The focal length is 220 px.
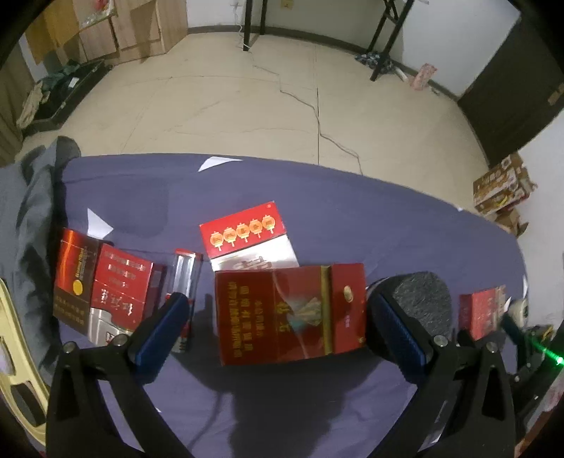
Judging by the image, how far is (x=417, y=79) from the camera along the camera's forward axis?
1.034 m

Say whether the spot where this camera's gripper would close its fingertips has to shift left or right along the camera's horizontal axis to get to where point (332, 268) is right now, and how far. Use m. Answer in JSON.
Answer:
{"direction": "right", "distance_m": 0.030}

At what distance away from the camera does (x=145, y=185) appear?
6.47 inches

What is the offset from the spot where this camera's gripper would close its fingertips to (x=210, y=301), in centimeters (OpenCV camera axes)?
(-5.0, 1.7, 1.7)

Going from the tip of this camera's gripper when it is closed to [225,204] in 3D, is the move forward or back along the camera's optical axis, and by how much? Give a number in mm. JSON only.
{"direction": "forward", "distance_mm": 38}

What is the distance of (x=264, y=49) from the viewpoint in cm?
99.8

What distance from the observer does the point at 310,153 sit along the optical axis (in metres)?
0.755

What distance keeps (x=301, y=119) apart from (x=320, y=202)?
77.0cm

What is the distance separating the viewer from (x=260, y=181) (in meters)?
0.179

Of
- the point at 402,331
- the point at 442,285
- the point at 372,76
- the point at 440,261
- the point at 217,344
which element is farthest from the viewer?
the point at 372,76

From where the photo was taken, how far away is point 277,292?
112mm

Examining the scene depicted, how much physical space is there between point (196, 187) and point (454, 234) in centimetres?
27.6

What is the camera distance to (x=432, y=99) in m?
1.120

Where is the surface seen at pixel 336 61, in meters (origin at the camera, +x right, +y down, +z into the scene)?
(0.366, -1.100, 1.045)

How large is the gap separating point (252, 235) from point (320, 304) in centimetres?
5.9

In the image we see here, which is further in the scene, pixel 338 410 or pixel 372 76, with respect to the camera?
pixel 372 76

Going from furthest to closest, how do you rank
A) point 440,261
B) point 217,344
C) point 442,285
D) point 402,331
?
point 440,261 > point 217,344 > point 442,285 > point 402,331

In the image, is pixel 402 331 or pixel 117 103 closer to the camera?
pixel 402 331

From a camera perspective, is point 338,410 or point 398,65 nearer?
point 338,410

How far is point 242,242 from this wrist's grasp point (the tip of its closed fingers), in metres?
0.037

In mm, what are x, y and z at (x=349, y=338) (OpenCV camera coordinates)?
(41, 62, 110)

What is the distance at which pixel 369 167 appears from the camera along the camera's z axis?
2.555 ft

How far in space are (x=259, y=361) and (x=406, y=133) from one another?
1.190 metres

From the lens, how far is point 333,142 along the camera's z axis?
79.1 centimetres

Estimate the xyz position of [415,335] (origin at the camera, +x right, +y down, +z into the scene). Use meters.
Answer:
(0.053, 0.040, 0.065)

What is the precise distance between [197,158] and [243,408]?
0.219 meters

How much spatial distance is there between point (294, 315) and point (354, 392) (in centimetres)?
11.3
